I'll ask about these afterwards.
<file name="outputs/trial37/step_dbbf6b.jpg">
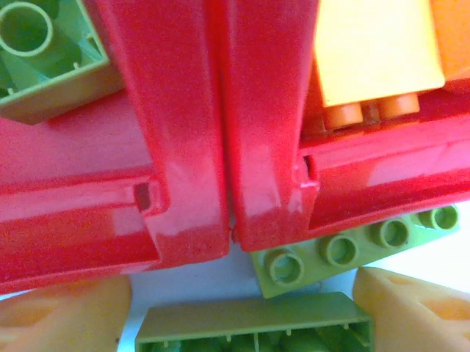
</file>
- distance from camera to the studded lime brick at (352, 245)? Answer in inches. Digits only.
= 3.2
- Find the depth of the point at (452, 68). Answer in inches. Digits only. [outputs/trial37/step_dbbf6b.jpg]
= 2.4
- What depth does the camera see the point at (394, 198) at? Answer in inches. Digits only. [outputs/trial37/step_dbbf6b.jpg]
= 2.5
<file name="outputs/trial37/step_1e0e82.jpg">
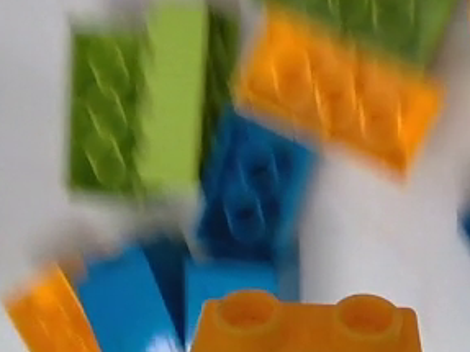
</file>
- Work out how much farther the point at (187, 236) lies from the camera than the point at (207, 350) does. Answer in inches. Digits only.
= 6.4
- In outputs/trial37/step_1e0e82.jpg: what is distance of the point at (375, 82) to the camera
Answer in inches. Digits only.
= 7.9
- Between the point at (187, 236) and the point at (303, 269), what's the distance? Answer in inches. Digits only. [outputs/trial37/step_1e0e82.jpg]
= 1.9
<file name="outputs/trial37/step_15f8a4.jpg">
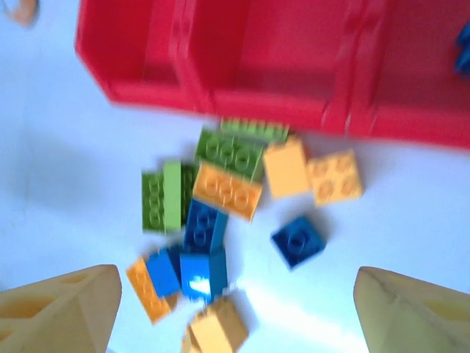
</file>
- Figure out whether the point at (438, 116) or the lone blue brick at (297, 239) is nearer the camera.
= point at (438, 116)
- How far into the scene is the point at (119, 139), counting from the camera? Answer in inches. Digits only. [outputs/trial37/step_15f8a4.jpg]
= 13.6
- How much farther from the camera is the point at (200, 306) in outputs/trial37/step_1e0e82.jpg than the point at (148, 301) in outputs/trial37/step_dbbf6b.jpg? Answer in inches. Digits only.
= 4.9
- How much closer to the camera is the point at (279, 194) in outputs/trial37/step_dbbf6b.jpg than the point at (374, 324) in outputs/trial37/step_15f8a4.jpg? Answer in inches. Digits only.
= 1.1
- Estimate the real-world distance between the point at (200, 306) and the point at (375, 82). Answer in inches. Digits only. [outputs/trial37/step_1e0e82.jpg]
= 3.7
